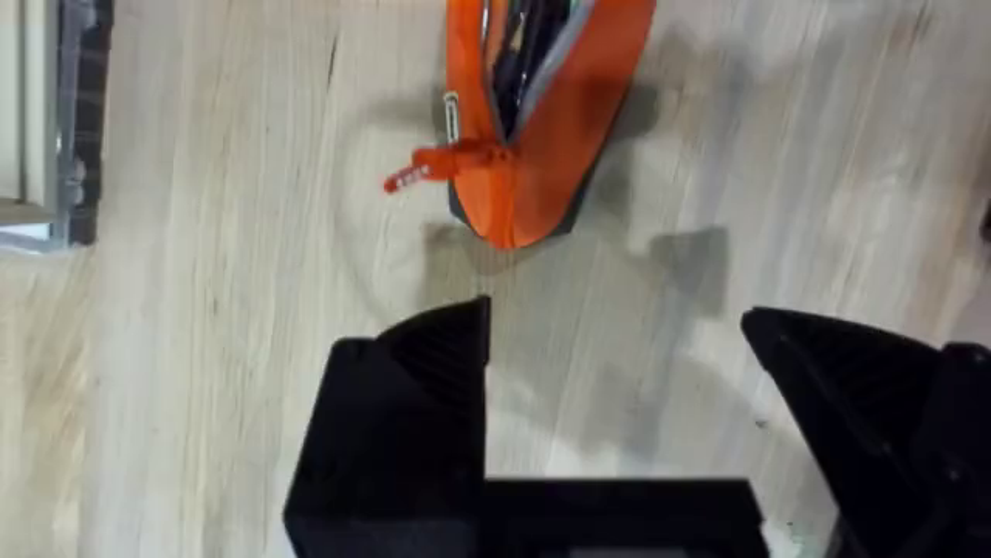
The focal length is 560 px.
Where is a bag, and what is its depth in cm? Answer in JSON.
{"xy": [538, 110], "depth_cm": 25.6}
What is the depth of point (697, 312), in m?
0.360
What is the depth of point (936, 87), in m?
0.333
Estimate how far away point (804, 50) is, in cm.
33.2
